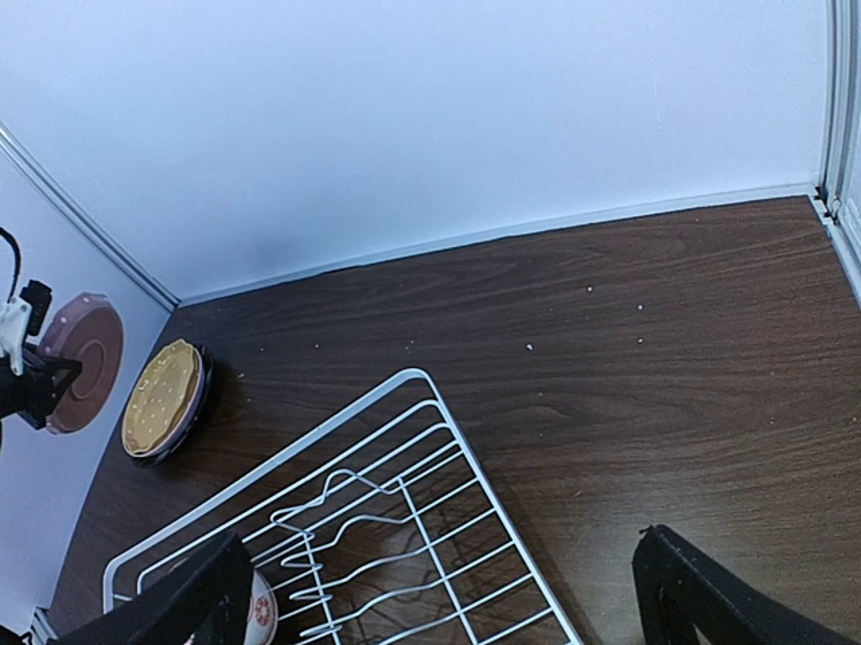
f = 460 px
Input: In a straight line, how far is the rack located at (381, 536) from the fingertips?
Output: about 31.8 cm
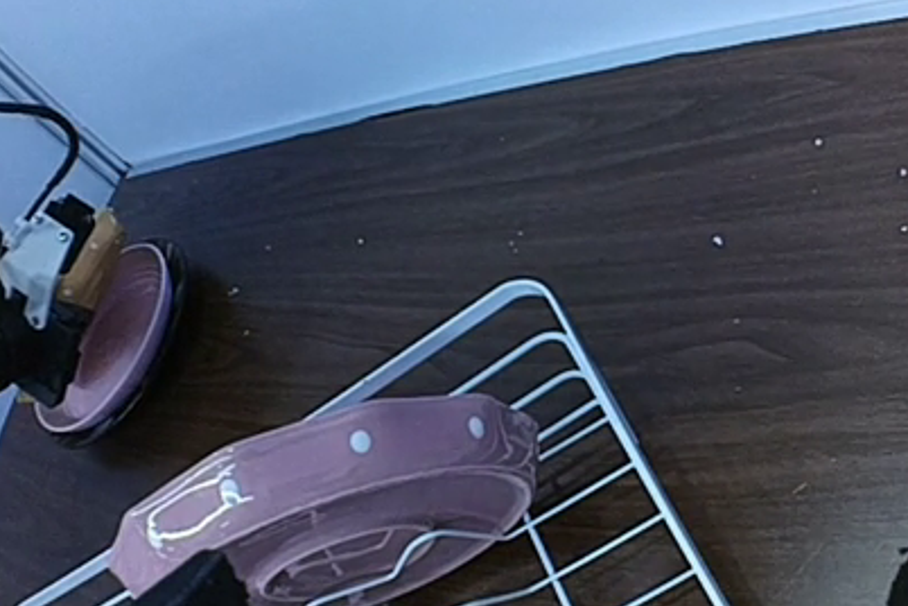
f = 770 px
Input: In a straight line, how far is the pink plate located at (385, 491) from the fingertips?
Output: about 17.0 cm
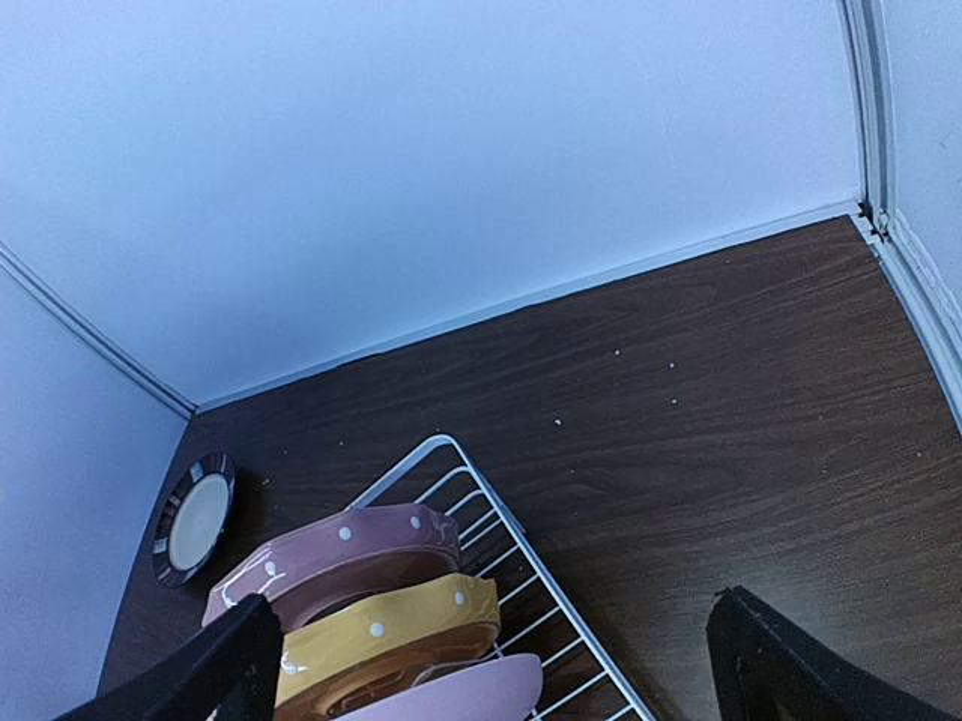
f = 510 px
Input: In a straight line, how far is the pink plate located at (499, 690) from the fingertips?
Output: about 15.0 cm
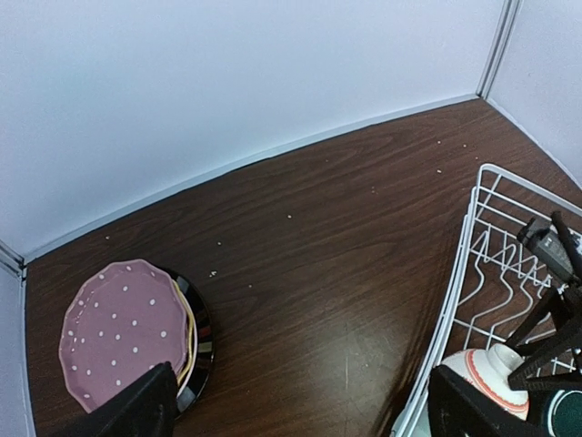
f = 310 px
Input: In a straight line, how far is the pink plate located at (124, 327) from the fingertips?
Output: about 30.6 cm
